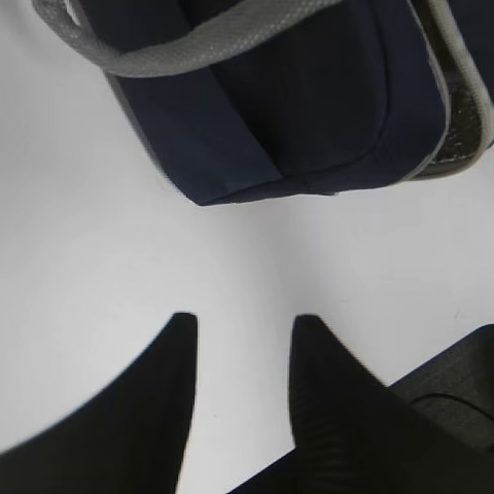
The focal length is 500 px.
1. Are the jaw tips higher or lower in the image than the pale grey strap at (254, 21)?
Lower.
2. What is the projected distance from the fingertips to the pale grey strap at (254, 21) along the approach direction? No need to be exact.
7 cm.
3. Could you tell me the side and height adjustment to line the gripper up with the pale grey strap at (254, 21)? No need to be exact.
Right 0 cm, up 8 cm.
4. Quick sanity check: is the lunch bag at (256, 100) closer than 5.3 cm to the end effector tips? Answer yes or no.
No.
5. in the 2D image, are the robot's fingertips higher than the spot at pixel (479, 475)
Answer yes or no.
Yes.
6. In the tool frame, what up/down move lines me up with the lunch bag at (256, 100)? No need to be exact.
Up 5 cm.
